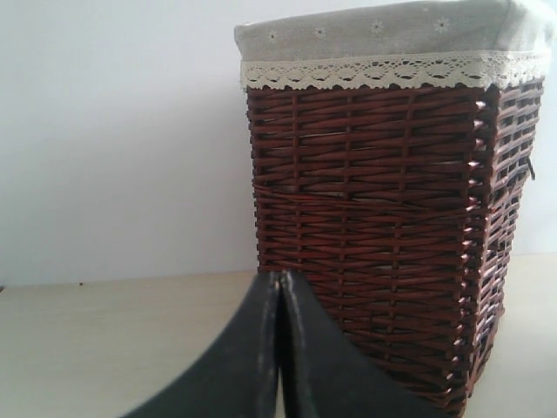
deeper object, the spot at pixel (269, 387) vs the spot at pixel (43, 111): the spot at pixel (43, 111)
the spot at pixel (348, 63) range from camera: 348 mm
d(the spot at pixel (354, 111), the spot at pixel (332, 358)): 294 mm
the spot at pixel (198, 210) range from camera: 668 mm
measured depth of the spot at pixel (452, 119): 315 mm
